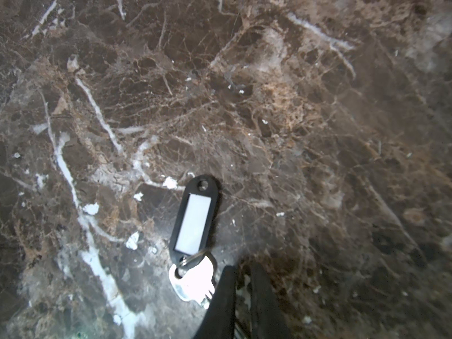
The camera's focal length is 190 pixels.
Vertically, in the tool's frame, how far is it from the tool tip's line to the black key tag at (195, 219)?
Answer: up 1.3cm
Vertically, in the tool's frame, how far is it from the tool tip's line to the silver key at (195, 282)?
Answer: down 1.1cm
Give the horizontal offset in the image from the fingertips to the black key tag at (195, 219).
Answer: left 2.6cm
Robot, how far forward along the gripper's pointing direction is the black key tag at (195, 219) from your fingertips?
Answer: 2.3cm
Left or right of the claw is the silver key at (195, 282)?
Answer: left
How far does the camera sit from the silver key at (195, 282)?
Answer: 10.3cm
